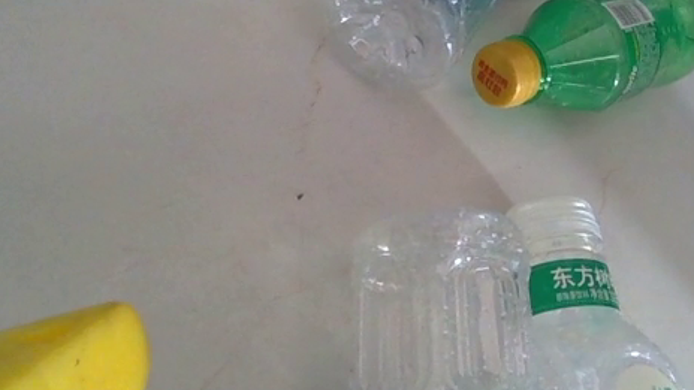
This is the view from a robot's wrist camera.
1. Which side of the image has the yellow cap @ (x=506, y=72) in it, right or left?
(1) right
(2) left
(1) right
2. After a pan to centre the small bottle @ (x=588, y=50) that stops halfway, on which side of centre does the small bottle @ (x=588, y=50) remain, left or right?
(1) left
(2) right
(2) right
